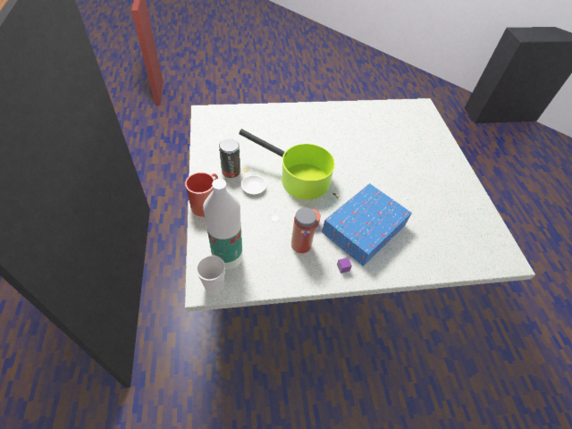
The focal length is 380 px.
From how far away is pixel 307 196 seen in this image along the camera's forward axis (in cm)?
122.1

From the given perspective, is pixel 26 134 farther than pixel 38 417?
No

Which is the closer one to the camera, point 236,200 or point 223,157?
point 236,200

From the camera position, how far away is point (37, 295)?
83.3cm

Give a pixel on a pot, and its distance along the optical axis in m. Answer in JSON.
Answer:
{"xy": [301, 166], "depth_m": 1.323}

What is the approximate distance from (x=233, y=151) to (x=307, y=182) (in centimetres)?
25.3

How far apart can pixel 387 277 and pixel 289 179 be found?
42.1 cm

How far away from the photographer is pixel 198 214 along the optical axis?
3.815 feet

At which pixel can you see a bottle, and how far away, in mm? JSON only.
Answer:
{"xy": [223, 224], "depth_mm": 891}

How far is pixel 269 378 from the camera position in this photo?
150.5cm

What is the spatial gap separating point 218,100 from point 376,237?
1874 mm

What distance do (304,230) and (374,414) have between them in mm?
897

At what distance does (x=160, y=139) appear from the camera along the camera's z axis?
2.310 metres

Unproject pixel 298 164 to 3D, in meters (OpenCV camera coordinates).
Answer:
(0.045, -0.176, 1.327)

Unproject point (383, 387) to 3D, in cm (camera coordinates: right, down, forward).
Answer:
(39.2, 69.2, 151.3)

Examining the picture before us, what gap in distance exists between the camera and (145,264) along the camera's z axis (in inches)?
70.16

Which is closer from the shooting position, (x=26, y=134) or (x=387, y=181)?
(x=26, y=134)

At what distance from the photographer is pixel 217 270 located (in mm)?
1006

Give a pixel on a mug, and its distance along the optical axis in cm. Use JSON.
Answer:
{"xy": [198, 186], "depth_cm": 117.4}

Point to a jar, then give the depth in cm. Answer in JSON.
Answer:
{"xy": [303, 230], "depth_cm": 101.0}

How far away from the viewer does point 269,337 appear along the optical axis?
5.270 ft
